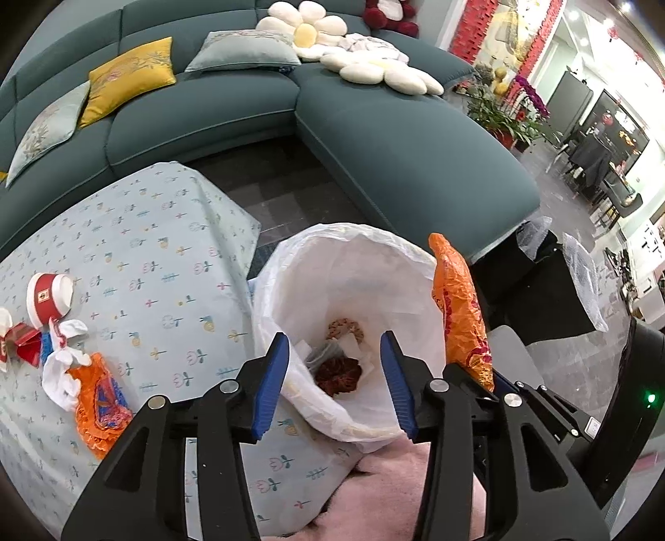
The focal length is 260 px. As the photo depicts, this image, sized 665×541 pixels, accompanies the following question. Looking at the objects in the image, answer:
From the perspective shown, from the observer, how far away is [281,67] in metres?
0.768

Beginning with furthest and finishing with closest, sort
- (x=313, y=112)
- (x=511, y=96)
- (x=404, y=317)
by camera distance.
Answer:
(x=511, y=96) → (x=313, y=112) → (x=404, y=317)

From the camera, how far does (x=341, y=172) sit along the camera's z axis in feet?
2.203

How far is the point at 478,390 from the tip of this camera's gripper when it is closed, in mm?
101

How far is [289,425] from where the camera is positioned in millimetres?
213

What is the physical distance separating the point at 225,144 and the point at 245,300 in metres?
0.757

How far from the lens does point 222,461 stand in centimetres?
4.8

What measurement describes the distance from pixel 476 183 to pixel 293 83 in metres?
0.712

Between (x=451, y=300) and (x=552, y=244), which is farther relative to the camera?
(x=552, y=244)

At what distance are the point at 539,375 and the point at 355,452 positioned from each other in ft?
1.891

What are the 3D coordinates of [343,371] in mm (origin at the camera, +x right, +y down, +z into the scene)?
(17, 174, 424)

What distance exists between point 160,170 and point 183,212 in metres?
0.139

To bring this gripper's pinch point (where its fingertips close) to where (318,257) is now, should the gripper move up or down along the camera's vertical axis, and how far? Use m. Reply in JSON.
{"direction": "up", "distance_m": 0.051}

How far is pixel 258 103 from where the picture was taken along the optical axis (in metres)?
0.699

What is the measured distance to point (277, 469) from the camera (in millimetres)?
187

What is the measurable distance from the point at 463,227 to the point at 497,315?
525 mm

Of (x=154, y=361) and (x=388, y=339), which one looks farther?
(x=154, y=361)

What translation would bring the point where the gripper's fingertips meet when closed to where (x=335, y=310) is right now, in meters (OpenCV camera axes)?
(0.004, 0.038, 0.336)

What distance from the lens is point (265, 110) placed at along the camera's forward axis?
0.728 metres

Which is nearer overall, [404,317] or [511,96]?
[404,317]

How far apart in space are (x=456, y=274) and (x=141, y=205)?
0.430m

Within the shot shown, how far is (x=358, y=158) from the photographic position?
0.604 meters

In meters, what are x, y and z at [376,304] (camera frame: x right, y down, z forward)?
(0.074, 0.058, 0.438)

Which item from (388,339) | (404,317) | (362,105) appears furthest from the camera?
(362,105)

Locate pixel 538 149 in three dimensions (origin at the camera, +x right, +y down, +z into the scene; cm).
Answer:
(294.9, -174.8, 249.3)

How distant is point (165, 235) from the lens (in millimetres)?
292

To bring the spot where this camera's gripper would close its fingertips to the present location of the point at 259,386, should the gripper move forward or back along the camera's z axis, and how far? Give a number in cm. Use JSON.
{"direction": "back", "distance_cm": 4.8}
